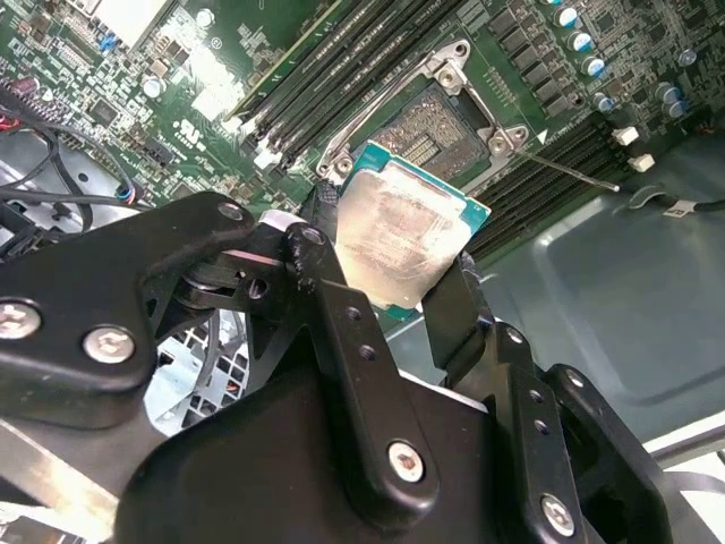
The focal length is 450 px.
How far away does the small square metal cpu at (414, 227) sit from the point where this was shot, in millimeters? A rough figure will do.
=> The camera is 140 millimetres from the small square metal cpu at (414, 227).
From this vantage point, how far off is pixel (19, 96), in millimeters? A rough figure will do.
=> 233 millimetres.
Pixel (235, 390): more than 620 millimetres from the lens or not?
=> No
